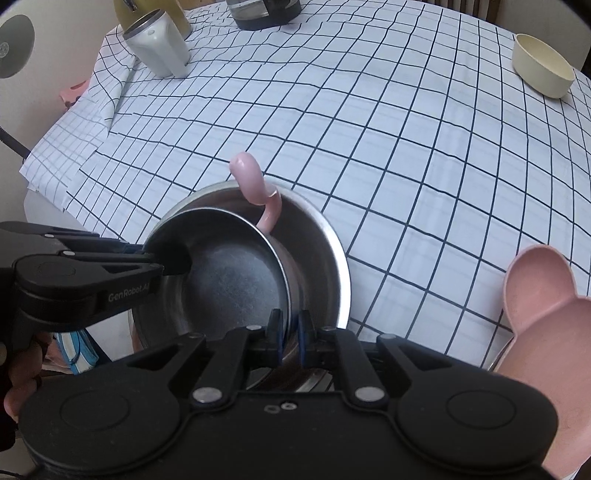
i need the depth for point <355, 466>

I'd estimate 3.6 cm.

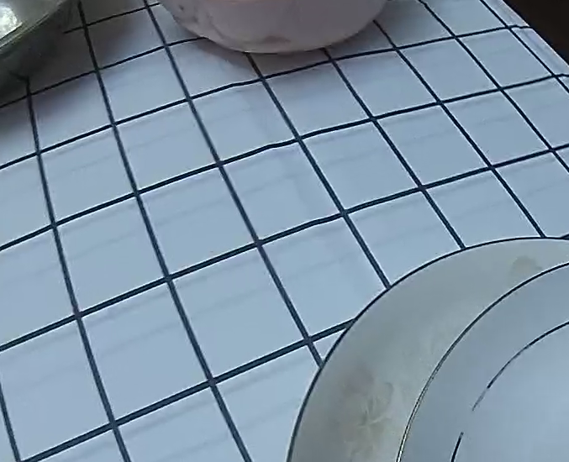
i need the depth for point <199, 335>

I'd estimate 22.9 cm.

